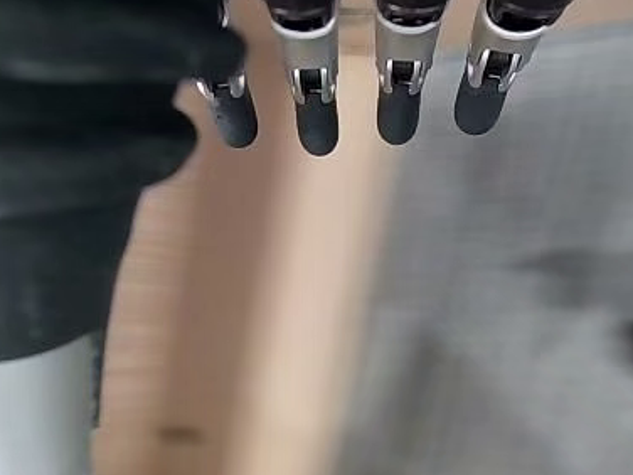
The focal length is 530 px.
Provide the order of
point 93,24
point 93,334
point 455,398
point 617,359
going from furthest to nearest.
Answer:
point 455,398, point 617,359, point 93,334, point 93,24

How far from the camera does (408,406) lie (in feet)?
2.494

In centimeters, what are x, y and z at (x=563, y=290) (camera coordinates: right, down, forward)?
(29.3, 6.4, 64.6)

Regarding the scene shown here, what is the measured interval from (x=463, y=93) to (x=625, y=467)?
60.3cm

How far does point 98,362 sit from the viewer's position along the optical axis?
0.236 ft

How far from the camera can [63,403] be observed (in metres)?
0.066

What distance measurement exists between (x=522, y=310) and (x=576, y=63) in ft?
0.989

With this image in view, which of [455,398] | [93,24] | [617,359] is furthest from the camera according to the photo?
[455,398]

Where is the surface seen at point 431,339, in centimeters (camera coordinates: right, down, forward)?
(16.0, 14.3, 74.4)

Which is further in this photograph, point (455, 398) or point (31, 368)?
point (455, 398)

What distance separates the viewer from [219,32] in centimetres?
6.1

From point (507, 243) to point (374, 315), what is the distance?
0.728ft

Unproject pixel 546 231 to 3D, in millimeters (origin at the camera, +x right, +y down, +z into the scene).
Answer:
(278, -7, 660)

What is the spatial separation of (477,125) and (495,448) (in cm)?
61.5

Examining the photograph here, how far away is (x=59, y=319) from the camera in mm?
61

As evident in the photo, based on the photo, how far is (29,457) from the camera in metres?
0.066

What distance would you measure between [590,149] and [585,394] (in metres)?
0.286

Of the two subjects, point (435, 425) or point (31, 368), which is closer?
point (31, 368)

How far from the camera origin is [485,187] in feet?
2.318

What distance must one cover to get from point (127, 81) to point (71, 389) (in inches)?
1.56

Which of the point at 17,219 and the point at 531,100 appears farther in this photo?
the point at 531,100

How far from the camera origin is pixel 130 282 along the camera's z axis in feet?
1.839

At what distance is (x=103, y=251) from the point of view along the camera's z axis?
62mm
